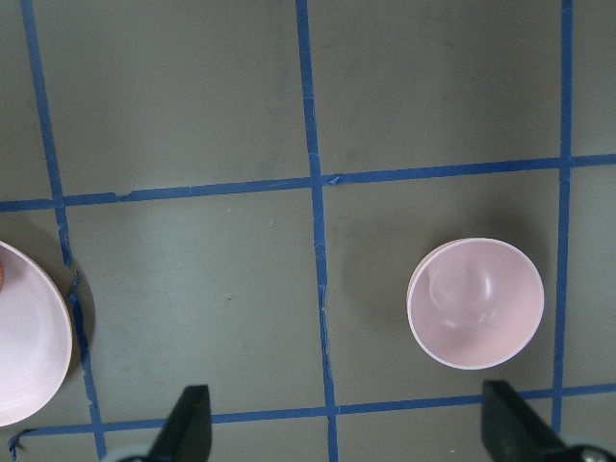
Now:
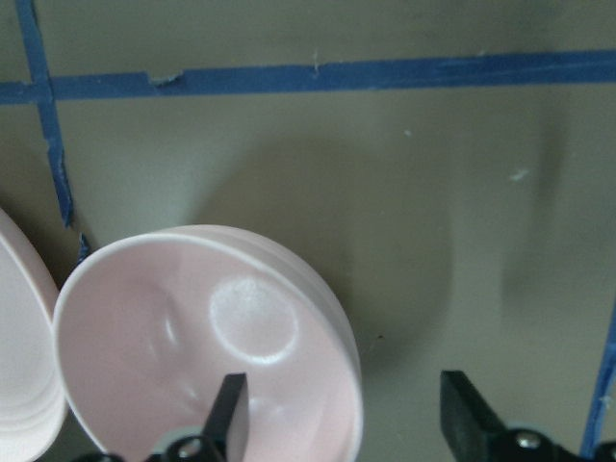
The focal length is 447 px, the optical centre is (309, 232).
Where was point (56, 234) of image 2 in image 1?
[59, 272]
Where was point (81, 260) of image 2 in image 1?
[75, 283]
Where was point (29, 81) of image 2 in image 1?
[51, 198]
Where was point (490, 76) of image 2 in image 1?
[254, 188]
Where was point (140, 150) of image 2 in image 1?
[110, 226]
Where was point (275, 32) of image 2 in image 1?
[172, 175]
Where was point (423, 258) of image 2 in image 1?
[241, 260]
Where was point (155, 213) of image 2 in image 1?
[117, 255]
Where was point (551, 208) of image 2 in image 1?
[285, 234]
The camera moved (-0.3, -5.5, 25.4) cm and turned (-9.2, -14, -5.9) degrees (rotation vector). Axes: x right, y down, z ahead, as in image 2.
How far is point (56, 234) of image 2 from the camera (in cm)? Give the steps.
Same point in image 1: (59, 272)
Lens distortion: small
Corrected for the turn = (59, 272) rotated by (9.2, 14, 5.9) degrees = (188, 181)
Disparity in x = 188 - 56 = 132 px
Pixels from centre = 188 - 309 = -121 px
Depth = (focal length * move right - pixels from centre * move ahead) / disparity = (447 * (-0.3) - (-121) * 25.4) / 132 = (-134.1 - (-3073.4)) / 132 = 2939.3 / 132 = 22.3 cm
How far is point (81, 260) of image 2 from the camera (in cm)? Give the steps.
Same point in image 1: (75, 283)
Lens distortion: small
Corrected for the turn = (75, 283) rotated by (9.2, 14, 5.9) degrees = (201, 193)
Disparity in x = 201 - 81 = 120 px
Pixels from centre = 201 - 309 = -108 px
Depth = (focal length * move right - pixels from centre * move ahead) / disparity = (447 * (-0.3) - (-108) * 25.4) / 120 = (-134.1 - (-2743.2)) / 120 = 2609.1 / 120 = 21.7 cm
